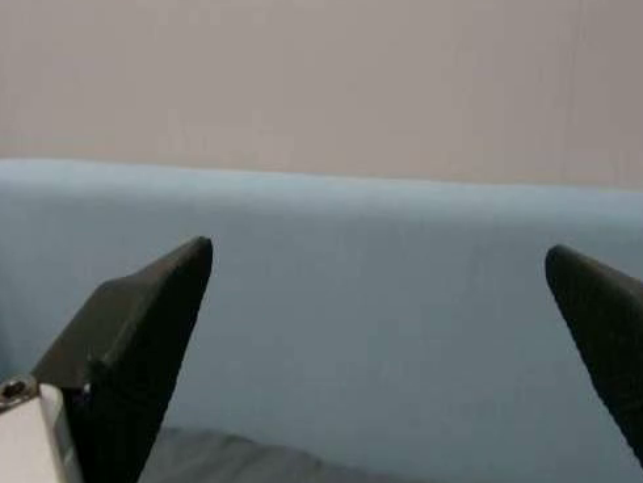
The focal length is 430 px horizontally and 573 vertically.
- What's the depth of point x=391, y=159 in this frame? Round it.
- 73 centimeters.
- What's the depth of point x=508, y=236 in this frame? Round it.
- 61 centimeters.
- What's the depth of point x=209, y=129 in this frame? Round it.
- 81 centimeters.
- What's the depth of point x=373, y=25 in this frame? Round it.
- 70 centimeters.
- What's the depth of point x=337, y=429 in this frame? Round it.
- 75 centimeters.
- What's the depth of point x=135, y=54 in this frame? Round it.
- 82 centimeters.
